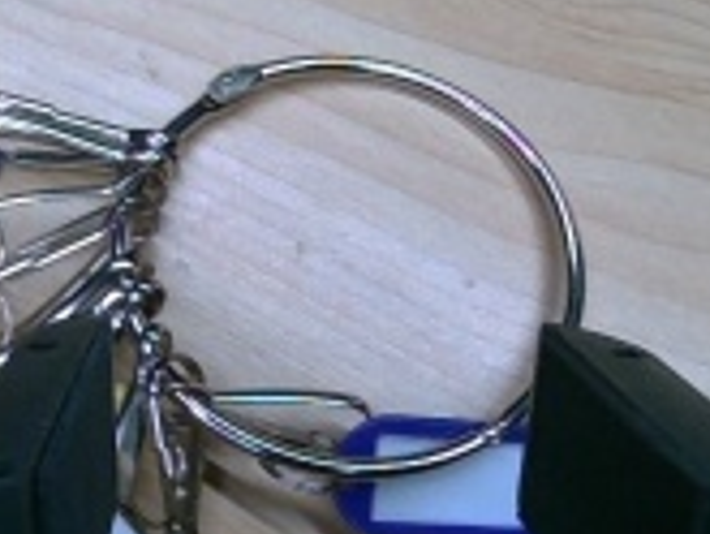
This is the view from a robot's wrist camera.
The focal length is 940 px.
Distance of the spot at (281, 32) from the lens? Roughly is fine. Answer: Approx. 20 centimeters.
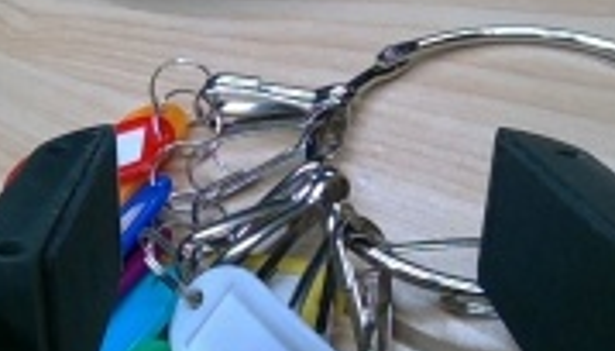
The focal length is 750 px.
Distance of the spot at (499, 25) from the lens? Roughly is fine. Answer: Approx. 20 centimeters.
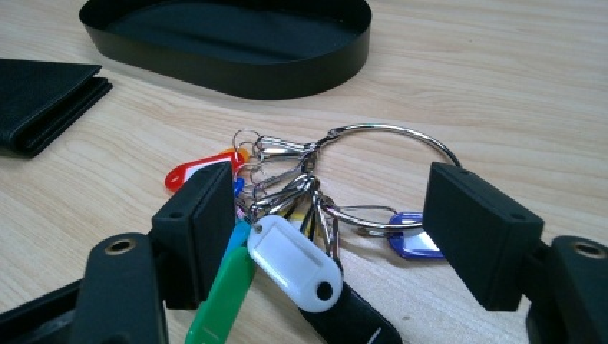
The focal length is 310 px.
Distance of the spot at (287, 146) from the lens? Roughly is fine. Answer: Approx. 19 centimeters.
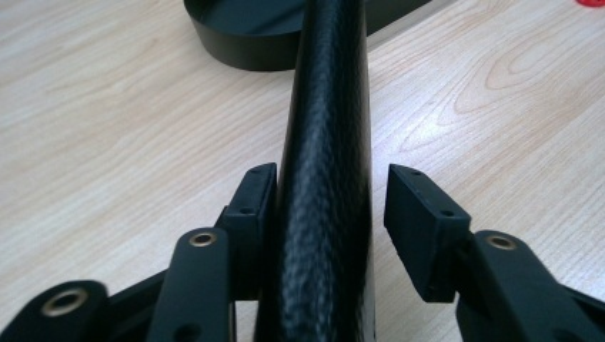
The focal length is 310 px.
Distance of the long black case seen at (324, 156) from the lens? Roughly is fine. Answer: Approx. 8 centimeters.
